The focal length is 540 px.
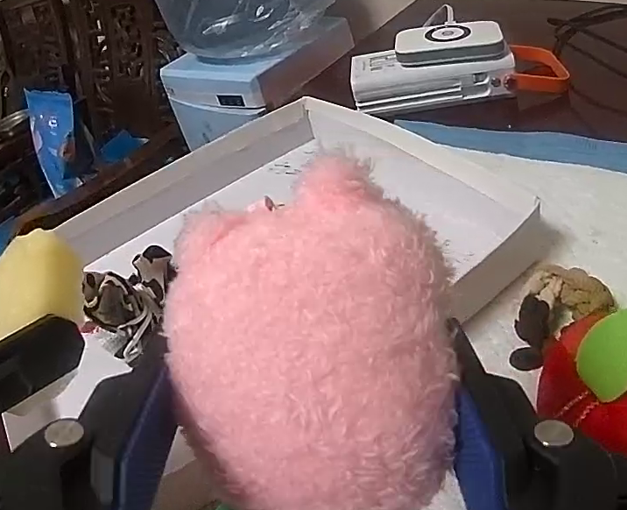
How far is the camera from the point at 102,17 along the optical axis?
1.242 metres

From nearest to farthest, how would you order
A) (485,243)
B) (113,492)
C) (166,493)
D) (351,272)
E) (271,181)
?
(113,492)
(351,272)
(166,493)
(485,243)
(271,181)

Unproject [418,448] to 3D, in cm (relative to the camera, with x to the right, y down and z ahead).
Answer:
(1.8, 3.3, 8.7)

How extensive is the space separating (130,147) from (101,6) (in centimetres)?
39.4

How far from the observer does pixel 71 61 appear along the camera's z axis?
57.40 inches

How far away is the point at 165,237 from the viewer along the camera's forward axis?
411 mm

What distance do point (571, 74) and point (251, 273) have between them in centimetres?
47.6

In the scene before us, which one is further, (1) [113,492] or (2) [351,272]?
(2) [351,272]

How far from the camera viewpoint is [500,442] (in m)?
0.077

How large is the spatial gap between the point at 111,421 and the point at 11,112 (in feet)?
5.644

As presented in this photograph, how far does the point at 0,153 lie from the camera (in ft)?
4.306

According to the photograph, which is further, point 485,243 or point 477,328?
point 485,243

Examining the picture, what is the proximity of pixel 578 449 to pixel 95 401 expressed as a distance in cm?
8.1

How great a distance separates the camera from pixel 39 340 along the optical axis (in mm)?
142

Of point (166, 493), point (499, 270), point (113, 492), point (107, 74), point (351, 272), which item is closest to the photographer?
point (113, 492)

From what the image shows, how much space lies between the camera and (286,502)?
0.291 feet

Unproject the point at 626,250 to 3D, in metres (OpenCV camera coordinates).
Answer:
(0.186, 0.002, 0.283)

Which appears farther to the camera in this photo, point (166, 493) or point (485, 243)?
point (485, 243)

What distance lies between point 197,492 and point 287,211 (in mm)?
172

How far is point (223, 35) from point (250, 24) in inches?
1.83

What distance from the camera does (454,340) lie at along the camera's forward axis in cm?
10.2

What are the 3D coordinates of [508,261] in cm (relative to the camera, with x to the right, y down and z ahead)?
(10.4, 0.5, 27.6)

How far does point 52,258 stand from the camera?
0.163 metres
